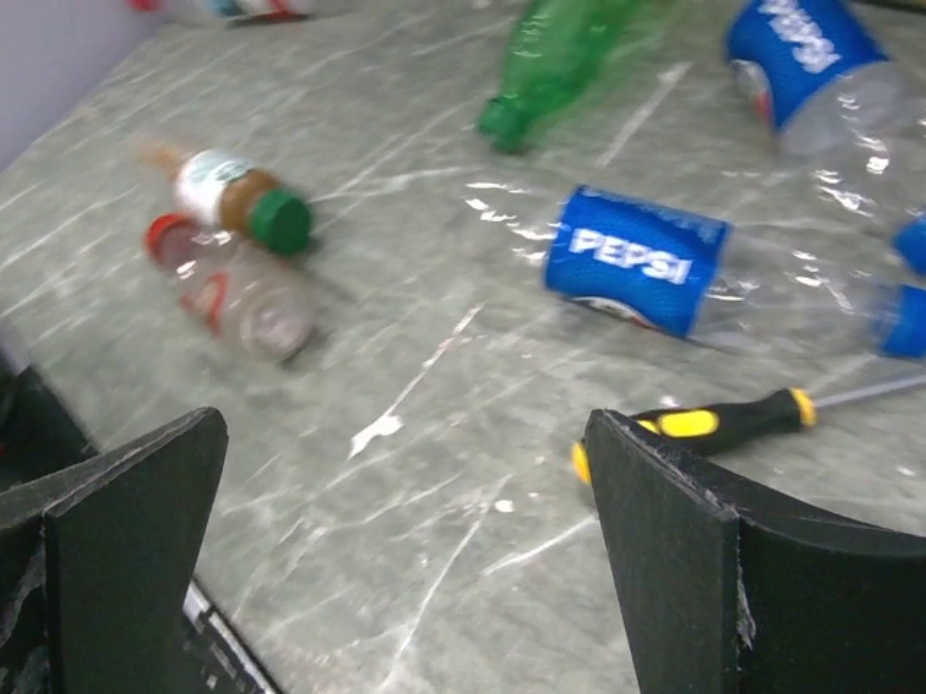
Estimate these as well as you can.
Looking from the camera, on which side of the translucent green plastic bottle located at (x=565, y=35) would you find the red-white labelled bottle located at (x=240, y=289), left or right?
left

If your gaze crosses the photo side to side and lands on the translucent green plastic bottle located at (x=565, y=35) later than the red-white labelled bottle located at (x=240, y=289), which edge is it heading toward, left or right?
right

